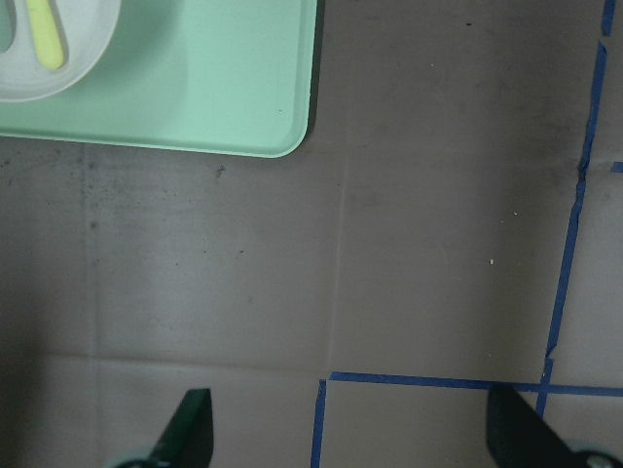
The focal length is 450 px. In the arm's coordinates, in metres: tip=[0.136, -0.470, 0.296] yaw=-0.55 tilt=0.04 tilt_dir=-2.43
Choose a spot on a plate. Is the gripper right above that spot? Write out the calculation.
Plate: pixel (88, 21)
Where the gripper would land: (329, 254)
Error right in the image ≈ -0.219 m
Error up in the image ≈ 0.221 m
Image right, in the arm's axes = (cos(yaw), sin(yaw)) = (cos(-0.55), sin(-0.55)) = (0.853, -0.523)
Image up, in the arm's axes = (-sin(yaw), cos(yaw)) = (0.523, 0.853)
Move = error right × image right + error up × image up = -0.219 × (0.853, -0.523) + 0.221 × (0.523, 0.853) = (-0.071, 0.303) m
New position = tip + move = (0.136, -0.470) + (-0.071, 0.303) = (0.065, -0.167) m
Distance to move = √((-0.071)² + 0.303²) = 0.311 m
Lined up (within 0.02 m)? 0.311 ≥ 0.02, so no
